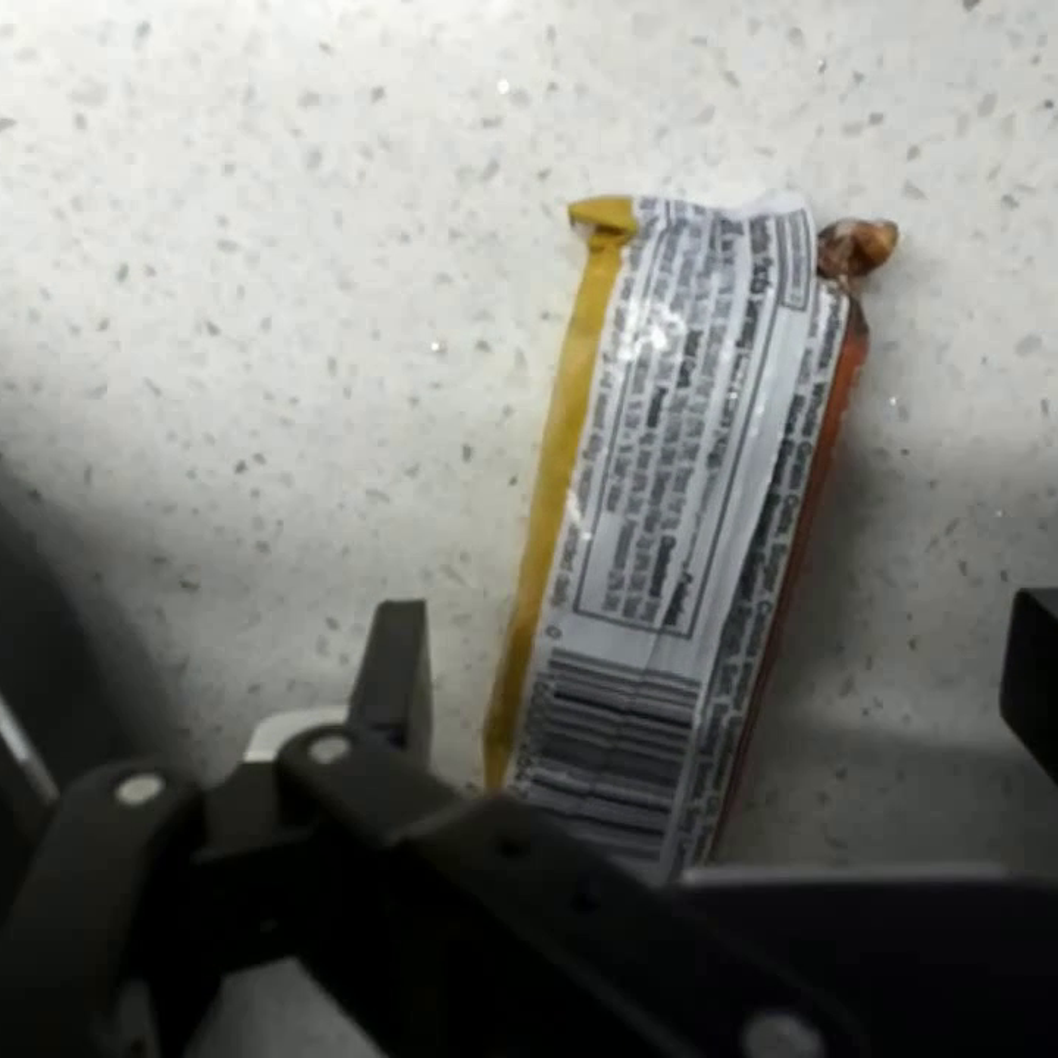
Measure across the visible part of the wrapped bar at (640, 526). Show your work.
Physical size ≈ 4.1 cm
Edge pixels: (530, 505), (798, 557)
Apparent size = sqrt((798 - 530)^2 + (557 - 505)^2) = 273 px
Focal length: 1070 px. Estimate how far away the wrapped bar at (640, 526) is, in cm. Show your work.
Depth = focal length * physical size / apparent size = 1070 * 4.1 / 273 = 16.1 cm
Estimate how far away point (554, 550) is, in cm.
16.0
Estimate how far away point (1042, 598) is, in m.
0.15
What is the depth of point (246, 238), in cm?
17.4
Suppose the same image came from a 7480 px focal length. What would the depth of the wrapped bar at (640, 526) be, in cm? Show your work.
Depth = focal length * physical size / apparent size = 7480 * 4.1 / 273 = 112.3 cm
